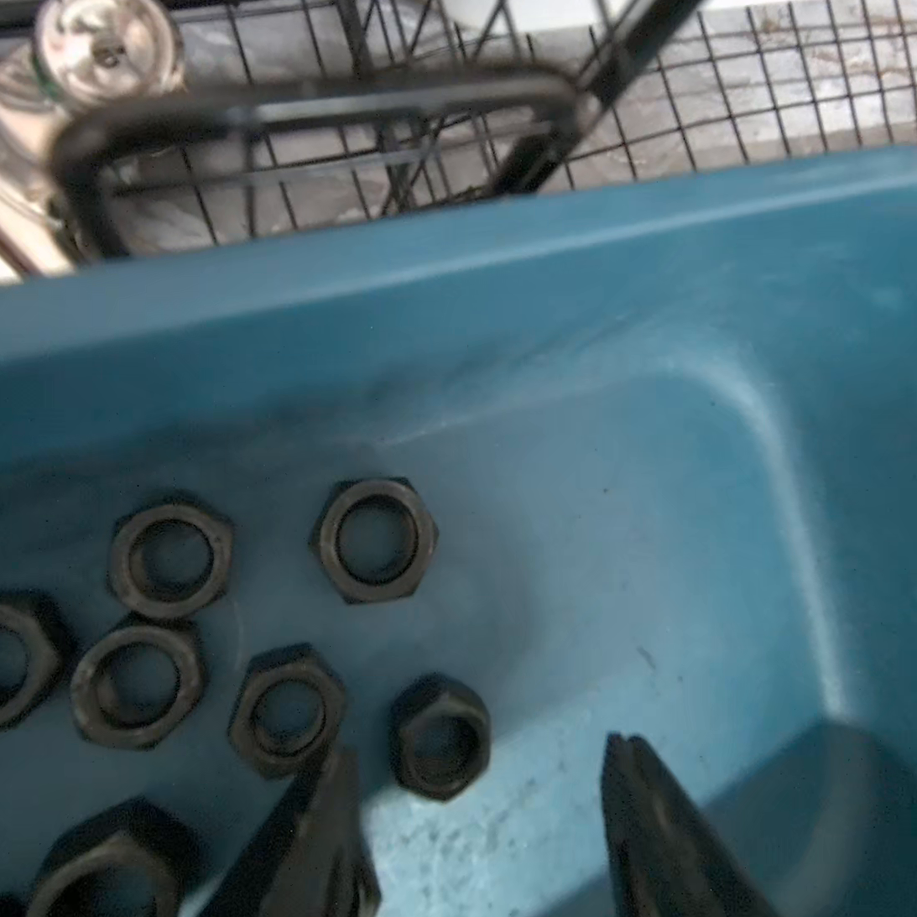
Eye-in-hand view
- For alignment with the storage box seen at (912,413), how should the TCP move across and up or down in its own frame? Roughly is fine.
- Right 8 centimetres, up 4 centimetres.
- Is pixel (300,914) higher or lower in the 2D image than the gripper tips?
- Lower.
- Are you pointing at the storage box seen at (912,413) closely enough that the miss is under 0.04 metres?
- no
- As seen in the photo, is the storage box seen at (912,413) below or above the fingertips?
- Above.
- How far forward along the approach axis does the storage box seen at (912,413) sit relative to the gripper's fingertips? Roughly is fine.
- 4 centimetres.
